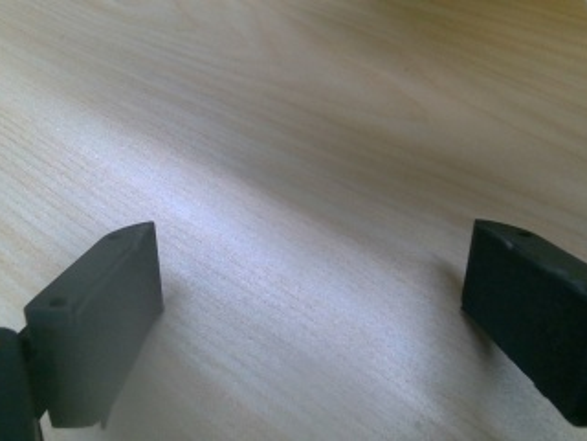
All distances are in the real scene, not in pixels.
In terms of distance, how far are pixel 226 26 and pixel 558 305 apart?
0.143 m

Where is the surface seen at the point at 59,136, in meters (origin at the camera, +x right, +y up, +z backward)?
(-0.076, 0.027, -0.126)

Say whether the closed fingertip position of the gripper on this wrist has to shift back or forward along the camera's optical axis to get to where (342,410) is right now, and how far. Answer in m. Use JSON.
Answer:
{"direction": "back", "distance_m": 0.022}

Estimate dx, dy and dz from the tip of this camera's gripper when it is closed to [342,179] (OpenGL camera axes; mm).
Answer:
(11, 19, -9)

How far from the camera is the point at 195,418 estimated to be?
8.9 cm

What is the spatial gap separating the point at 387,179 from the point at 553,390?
6.9 centimetres

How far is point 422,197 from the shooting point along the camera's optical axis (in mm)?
119

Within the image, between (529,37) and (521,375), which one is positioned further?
(529,37)

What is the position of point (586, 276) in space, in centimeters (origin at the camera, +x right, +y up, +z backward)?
(4.8, -0.9, -6.7)

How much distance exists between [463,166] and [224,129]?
2.99 inches

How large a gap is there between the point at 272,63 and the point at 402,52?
0.160 feet

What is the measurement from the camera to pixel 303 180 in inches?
4.75

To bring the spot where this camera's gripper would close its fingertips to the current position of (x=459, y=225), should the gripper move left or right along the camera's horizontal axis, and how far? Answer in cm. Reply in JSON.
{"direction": "right", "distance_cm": 4.3}

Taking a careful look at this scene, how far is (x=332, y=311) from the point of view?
0.334 ft

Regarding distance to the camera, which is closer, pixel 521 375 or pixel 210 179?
pixel 521 375

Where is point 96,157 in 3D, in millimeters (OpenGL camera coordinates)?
(-62, 20, -123)

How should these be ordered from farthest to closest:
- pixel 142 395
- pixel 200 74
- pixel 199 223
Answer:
pixel 200 74, pixel 199 223, pixel 142 395

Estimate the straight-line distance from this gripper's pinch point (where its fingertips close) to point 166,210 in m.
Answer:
0.042

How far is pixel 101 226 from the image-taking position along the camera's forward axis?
0.111m

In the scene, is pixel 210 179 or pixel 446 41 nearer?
pixel 210 179

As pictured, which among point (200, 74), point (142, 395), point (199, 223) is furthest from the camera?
point (200, 74)

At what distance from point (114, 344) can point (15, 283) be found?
0.182ft

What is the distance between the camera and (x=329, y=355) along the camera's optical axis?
9.7 cm

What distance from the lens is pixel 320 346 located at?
0.320ft

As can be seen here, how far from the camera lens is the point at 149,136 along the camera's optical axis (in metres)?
0.127

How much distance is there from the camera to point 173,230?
11.1 cm

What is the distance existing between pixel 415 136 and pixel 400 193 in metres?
0.023
